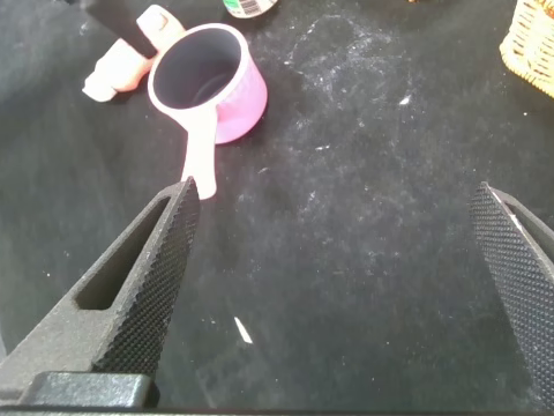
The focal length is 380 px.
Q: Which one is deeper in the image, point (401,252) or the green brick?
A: not in view
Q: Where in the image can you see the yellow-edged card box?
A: no yellow-edged card box in view
